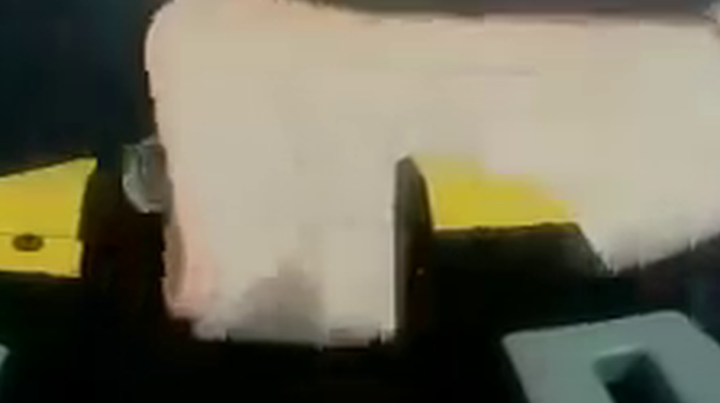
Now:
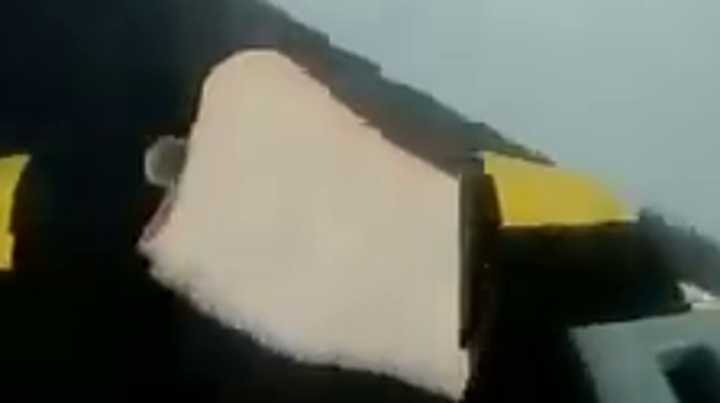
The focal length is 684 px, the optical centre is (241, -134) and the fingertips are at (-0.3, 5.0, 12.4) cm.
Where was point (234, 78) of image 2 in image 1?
[175, 32]
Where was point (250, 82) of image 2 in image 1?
[196, 31]
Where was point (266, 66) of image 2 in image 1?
[216, 1]
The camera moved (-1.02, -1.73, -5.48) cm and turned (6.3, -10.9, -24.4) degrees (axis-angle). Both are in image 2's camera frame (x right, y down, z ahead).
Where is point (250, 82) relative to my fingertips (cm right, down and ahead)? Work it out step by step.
Match in image 1: (196, 31)
Lens distortion: too large to triangulate
Depth by eye ≈ 30.5 cm
Right of the camera ≈ 0.4 cm
Down from the camera ≈ 10.0 cm
Offset = (right, down, depth) - fingertips = (0.4, 10.0, 30.5) - (-0.3, 5.0, 12.4) = (0.7, 5.0, 18.1) cm
Would the fingertips close on that exact spot? no
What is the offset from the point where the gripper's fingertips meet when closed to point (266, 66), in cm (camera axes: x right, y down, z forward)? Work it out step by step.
Match in image 1: (216, 1)
Lens distortion: too large to triangulate
Depth by eye ≈ 32.1 cm
Right of the camera ≈ 1.2 cm
Down from the camera ≈ 9.7 cm
Offset = (right, down, depth) - fingertips = (1.2, 9.7, 32.1) - (-0.3, 5.0, 12.4) = (1.5, 4.7, 19.7) cm
Would the fingertips close on that exact spot? no
